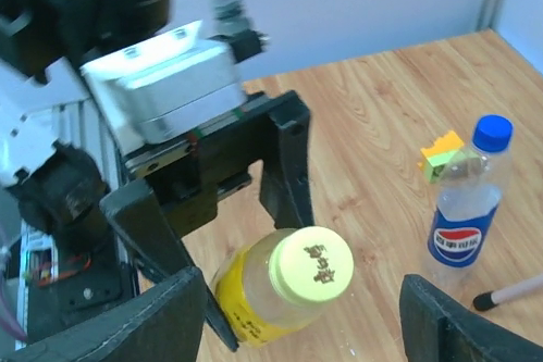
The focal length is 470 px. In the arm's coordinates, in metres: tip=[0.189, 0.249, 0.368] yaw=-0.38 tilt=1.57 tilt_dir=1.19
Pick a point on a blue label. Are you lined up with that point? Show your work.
Blue label: pixel (459, 237)
Spot straight below the gripper: below the image
Error right in the image ≈ 0.139 m
Error up in the image ≈ 0.199 m
Image right, in the arm's axes = (cos(yaw), sin(yaw)) = (cos(-0.38), sin(-0.38)) = (0.929, -0.371)
Image up, in the arm's axes = (-sin(yaw), cos(yaw)) = (0.371, 0.929)
Move = error right * image right + error up * image up = 0.139 * (0.929, -0.371) + 0.199 * (0.371, 0.929) = (0.203, 0.133) m
Target = tip + move = (0.189, 0.249) + (0.203, 0.133) = (0.392, 0.382) m
Distance to move = sqrt(0.203^2 + 0.133^2) = 0.243 m
Lined up (within 0.02 m)? 0.243 >= 0.02, so no
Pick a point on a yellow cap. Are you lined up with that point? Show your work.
Yellow cap: pixel (311, 263)
Spot straight below the gripper: below the image
Error right in the image ≈ 0.002 m
Error up in the image ≈ 0.020 m
Image right, in the arm's axes = (cos(yaw), sin(yaw)) = (cos(-0.38), sin(-0.38)) = (0.929, -0.371)
Image up, in the arm's axes = (-sin(yaw), cos(yaw)) = (0.371, 0.929)
Move = error right * image right + error up * image up = 0.002 * (0.929, -0.371) + 0.020 * (0.371, 0.929) = (0.009, 0.018) m
Target = tip + move = (0.189, 0.249) + (0.009, 0.018) = (0.198, 0.267) m
Distance to move = sqrt(0.009^2 + 0.018^2) = 0.02012 m
Lined up (within 0.02 m)? 0.02012 >= 0.02, so no
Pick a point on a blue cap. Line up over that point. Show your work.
Blue cap: pixel (492, 132)
Spot straight below the gripper: below the image
Error right in the image ≈ 0.144 m
Error up in the image ≈ 0.218 m
Image right, in the arm's axes = (cos(yaw), sin(yaw)) = (cos(-0.38), sin(-0.38)) = (0.929, -0.371)
Image up, in the arm's axes = (-sin(yaw), cos(yaw)) = (0.371, 0.929)
Move = error right * image right + error up * image up = 0.144 * (0.929, -0.371) + 0.218 * (0.371, 0.929) = (0.215, 0.149) m
Target = tip + move = (0.189, 0.249) + (0.215, 0.149) = (0.404, 0.398) m
Distance to move = sqrt(0.215^2 + 0.149^2) = 0.262 m
Lined up already (within 0.02 m)? 0.262 >= 0.02, so no
